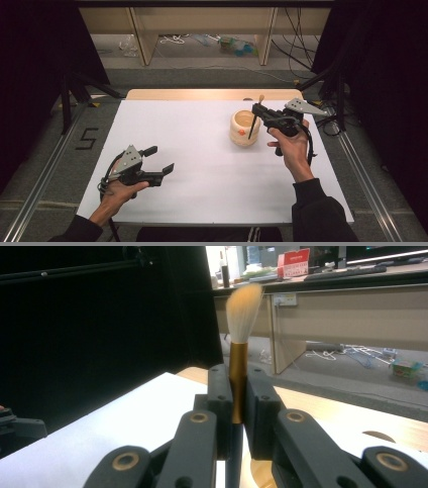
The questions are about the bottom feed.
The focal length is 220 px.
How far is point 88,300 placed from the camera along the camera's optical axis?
1.149 meters

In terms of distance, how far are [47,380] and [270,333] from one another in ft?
4.857

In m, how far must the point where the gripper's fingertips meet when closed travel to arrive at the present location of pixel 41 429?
0.304

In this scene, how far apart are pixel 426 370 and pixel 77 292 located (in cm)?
223.7

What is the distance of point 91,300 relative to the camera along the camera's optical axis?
115.9cm

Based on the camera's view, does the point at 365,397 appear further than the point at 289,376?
No

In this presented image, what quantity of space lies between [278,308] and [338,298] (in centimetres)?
39.5

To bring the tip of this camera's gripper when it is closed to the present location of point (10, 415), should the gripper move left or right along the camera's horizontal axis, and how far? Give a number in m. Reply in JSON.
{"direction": "left", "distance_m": 0.280}

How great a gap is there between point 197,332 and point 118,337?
20.40 inches

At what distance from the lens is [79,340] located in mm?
1142

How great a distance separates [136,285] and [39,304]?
506mm

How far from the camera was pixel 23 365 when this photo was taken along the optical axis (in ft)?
3.275

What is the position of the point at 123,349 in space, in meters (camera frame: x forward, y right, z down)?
(1.318, -0.548, -0.099)

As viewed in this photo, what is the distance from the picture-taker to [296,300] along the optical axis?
59.37 inches

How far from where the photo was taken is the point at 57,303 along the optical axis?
105.4 cm

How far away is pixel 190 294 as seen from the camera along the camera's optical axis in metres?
1.439

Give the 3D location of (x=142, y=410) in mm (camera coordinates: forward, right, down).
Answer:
(507, -166, 100)

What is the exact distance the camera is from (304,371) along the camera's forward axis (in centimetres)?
185.7

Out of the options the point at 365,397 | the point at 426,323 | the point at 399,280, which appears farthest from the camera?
the point at 365,397

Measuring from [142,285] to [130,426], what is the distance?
111.8 cm

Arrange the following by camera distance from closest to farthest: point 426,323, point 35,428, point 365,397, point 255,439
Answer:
point 255,439
point 35,428
point 426,323
point 365,397

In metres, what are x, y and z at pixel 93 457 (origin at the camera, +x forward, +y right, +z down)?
(0.394, -0.217, 0.164)

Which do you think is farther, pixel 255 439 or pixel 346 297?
pixel 346 297

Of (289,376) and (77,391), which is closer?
(77,391)

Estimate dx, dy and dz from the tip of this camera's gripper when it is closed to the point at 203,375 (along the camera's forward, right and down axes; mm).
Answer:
(546, -40, 20)

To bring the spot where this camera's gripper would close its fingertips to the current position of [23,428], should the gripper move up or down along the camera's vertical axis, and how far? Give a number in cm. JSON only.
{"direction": "down", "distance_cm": 7.4}

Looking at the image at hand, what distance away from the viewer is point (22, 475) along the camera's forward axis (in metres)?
0.381
